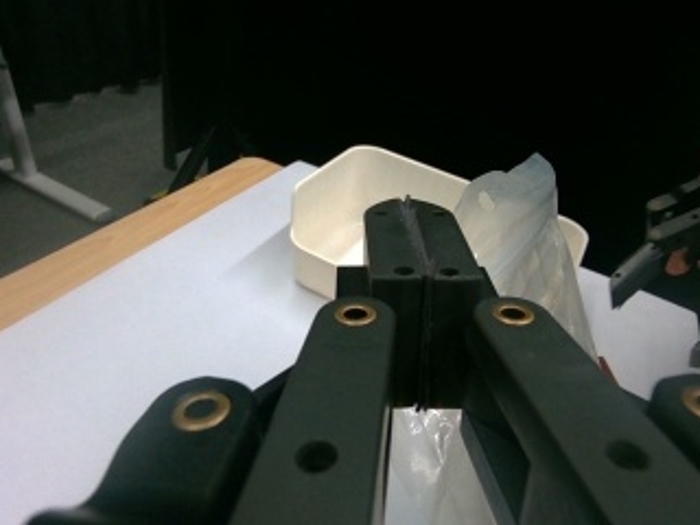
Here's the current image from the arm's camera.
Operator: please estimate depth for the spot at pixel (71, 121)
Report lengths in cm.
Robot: 215.9 cm
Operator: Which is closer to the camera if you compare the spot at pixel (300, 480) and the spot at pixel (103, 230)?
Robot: the spot at pixel (300, 480)
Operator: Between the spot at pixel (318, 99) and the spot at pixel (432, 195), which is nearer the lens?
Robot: the spot at pixel (432, 195)
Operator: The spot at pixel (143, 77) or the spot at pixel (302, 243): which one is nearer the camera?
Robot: the spot at pixel (302, 243)
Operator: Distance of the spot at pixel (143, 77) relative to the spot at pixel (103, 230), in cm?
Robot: 240.9 cm
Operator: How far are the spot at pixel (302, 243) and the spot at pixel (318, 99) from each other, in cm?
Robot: 84.9 cm
